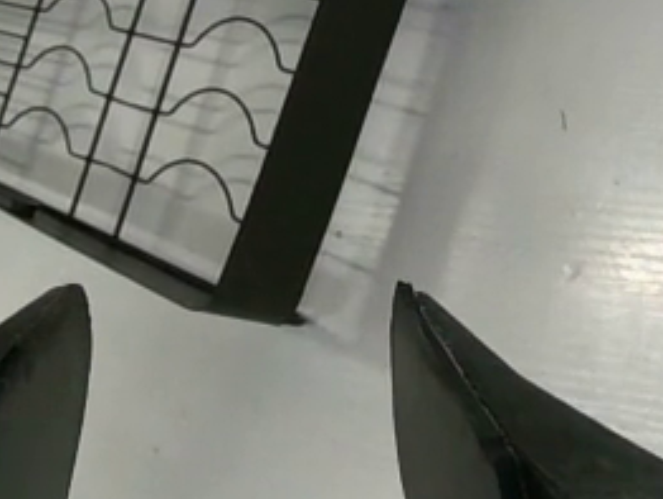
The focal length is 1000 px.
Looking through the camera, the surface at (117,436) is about 50.0 centimetres away.
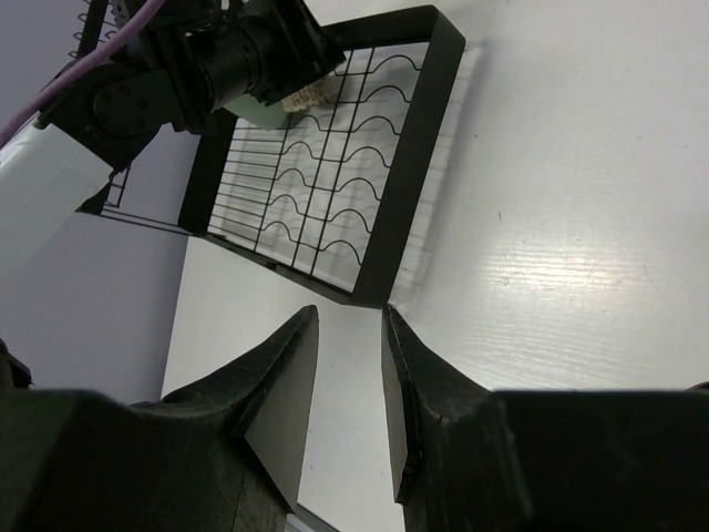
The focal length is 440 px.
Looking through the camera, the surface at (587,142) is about 34.7 centimetres away.
